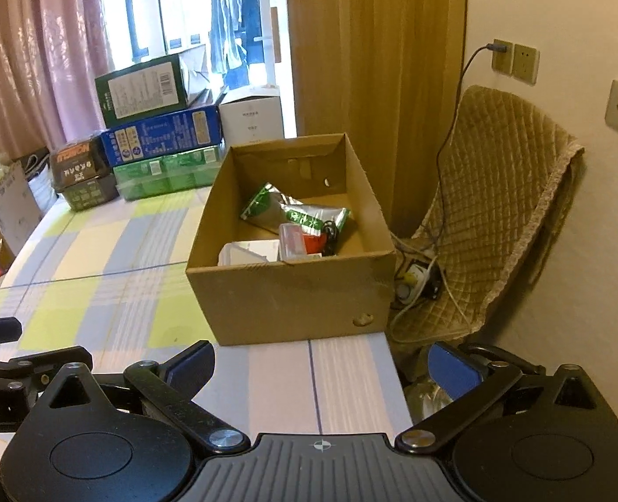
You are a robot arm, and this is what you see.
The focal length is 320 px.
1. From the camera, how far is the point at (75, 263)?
0.525m
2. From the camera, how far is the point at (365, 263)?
0.306m
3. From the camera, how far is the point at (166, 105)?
0.563m
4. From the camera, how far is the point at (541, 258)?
0.588m
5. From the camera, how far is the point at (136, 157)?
0.618m
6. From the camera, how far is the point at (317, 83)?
0.743m
